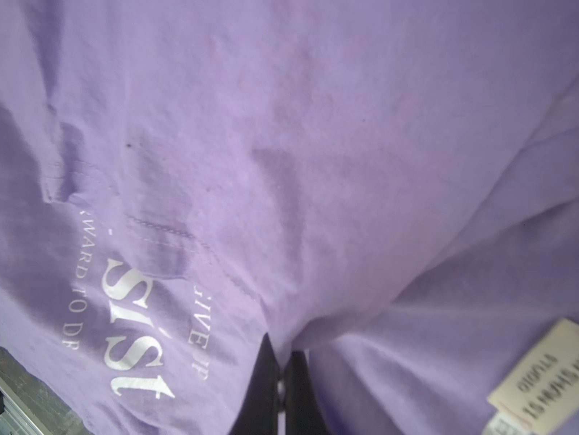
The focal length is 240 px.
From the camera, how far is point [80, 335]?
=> Depth: 15.1 cm.
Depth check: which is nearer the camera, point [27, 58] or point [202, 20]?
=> The nearer one is point [202, 20].
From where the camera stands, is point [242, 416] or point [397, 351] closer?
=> Point [242, 416], I think.
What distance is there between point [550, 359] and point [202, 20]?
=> Estimated: 14.6 cm.
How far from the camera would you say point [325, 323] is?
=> Roughly 9.8 cm from the viewpoint.
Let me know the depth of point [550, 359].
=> 7.8 cm or so.
